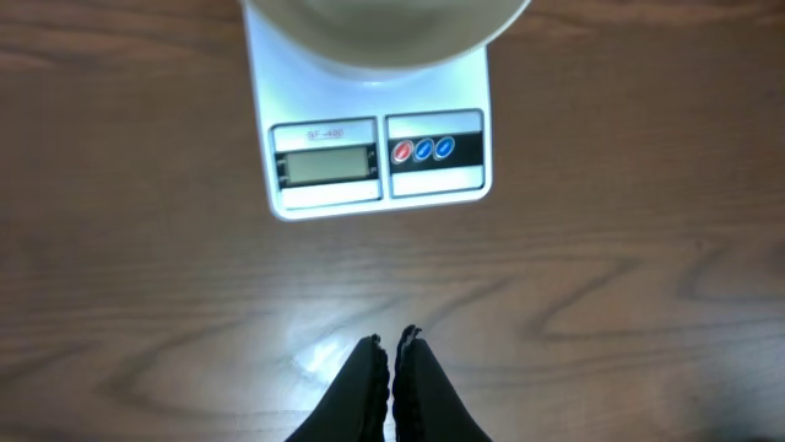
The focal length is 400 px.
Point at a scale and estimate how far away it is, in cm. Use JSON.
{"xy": [374, 140], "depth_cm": 26.3}
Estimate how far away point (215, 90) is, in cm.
26.3
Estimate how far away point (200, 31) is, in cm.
25.8
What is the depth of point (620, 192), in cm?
31.6
